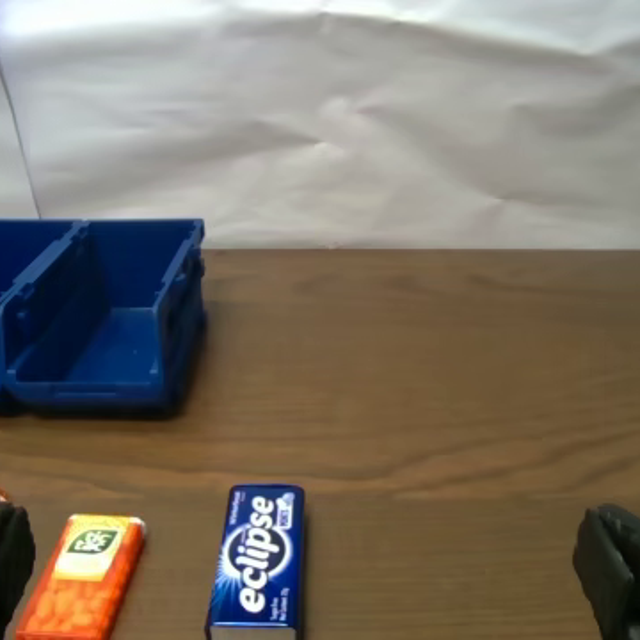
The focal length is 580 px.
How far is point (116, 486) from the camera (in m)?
0.33
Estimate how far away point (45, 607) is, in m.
0.25
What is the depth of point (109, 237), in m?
0.47
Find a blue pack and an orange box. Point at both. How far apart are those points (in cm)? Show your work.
Blue pack: at (256, 587), depth: about 24.7 cm
Orange box: at (79, 592), depth: about 25.6 cm
Gap across the image: about 8.0 cm
Depth gap = 25.6 - 24.7 = 0.9 cm
Distance = sqrt(gap across the image^2 + depth gap^2) = sqrt(8.0^2 + 0.9^2) = 8.1 cm
